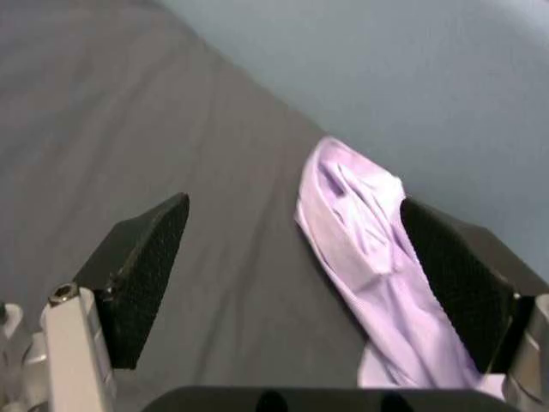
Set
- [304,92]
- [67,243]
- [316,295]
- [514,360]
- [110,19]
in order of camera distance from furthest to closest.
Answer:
[304,92]
[110,19]
[316,295]
[67,243]
[514,360]

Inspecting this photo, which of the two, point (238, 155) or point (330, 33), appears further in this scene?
point (330, 33)

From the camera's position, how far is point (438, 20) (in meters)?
0.568

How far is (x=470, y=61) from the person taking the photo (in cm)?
58.1

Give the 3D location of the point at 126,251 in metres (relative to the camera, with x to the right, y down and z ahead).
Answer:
(-0.047, 0.010, 0.090)

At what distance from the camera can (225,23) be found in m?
0.698

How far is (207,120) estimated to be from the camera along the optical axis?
48.3 cm

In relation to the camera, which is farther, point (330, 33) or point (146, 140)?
point (330, 33)

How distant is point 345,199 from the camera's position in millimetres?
422

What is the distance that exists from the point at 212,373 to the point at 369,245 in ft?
0.792

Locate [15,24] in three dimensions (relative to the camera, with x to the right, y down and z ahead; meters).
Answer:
(-0.381, -0.205, 0.410)

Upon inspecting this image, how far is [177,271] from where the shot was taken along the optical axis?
317 millimetres

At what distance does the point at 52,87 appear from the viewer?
0.377 metres

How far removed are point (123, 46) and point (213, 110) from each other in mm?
181

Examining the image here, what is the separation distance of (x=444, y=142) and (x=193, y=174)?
0.592 meters

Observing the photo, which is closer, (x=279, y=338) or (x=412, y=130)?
(x=279, y=338)

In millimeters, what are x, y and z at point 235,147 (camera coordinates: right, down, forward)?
(-63, -79, 474)

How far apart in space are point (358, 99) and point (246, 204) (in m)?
0.414

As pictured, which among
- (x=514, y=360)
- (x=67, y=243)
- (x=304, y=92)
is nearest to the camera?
(x=514, y=360)

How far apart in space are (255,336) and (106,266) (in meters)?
0.254

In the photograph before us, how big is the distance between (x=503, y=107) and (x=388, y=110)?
0.760ft

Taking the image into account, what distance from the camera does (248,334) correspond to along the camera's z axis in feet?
1.035

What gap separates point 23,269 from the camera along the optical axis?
0.258 meters
